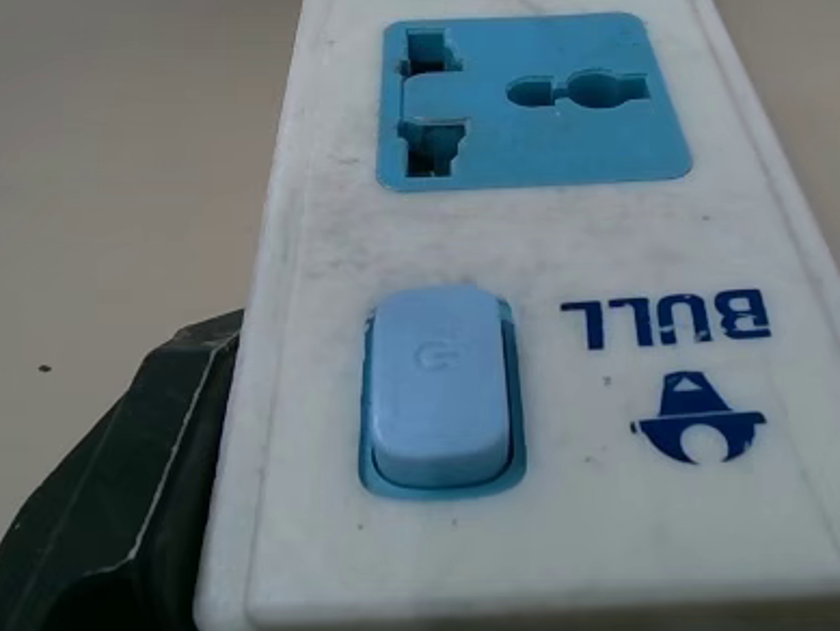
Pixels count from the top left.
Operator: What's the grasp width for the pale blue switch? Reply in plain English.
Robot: The estimated width of the pale blue switch is 1.1 cm.
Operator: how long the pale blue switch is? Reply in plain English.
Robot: At its longest, the pale blue switch measures roughly 1.7 cm.
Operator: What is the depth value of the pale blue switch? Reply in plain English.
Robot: By my estimate, the pale blue switch is 6.6 cm from the camera.
